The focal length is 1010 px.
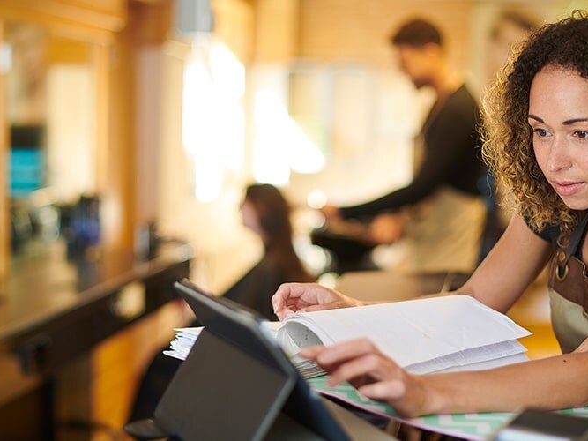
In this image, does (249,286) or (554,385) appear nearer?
(554,385)

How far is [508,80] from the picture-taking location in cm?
159

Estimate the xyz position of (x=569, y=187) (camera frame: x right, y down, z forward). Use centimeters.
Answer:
(38, -5, 139)

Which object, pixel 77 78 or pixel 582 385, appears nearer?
pixel 582 385

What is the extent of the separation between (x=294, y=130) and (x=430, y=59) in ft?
13.8

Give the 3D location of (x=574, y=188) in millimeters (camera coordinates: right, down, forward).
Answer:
(391, -45, 1393)

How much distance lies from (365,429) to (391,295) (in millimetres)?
1418

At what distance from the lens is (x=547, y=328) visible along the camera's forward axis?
6.22m

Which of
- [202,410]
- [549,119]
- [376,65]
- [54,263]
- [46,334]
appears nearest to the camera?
[202,410]

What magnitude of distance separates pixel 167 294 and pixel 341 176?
4.17m

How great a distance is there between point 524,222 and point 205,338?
70cm

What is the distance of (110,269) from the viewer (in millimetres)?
3937

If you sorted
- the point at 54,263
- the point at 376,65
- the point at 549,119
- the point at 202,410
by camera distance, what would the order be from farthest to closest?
the point at 376,65
the point at 54,263
the point at 549,119
the point at 202,410

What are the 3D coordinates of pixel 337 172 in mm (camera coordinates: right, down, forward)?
(347, -385, 8119)

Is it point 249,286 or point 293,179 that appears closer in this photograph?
point 249,286

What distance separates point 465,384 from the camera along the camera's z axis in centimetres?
111

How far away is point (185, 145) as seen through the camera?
5361 mm

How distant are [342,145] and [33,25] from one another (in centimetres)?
452

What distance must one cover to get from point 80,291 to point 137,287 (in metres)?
0.47

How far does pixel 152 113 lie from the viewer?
15.7 ft

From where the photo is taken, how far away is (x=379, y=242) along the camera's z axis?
440 cm

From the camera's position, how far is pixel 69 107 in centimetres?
420

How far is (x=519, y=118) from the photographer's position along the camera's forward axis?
5.24 ft
